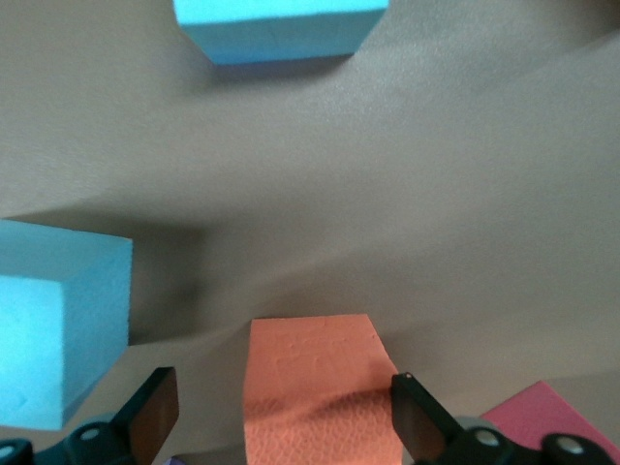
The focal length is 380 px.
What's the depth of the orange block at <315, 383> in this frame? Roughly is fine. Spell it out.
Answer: fourteen centimetres
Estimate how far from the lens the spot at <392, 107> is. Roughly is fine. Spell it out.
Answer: seventeen centimetres
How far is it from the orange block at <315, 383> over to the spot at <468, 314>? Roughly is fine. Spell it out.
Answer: ten centimetres
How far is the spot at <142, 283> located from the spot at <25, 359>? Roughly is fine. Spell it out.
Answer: six centimetres
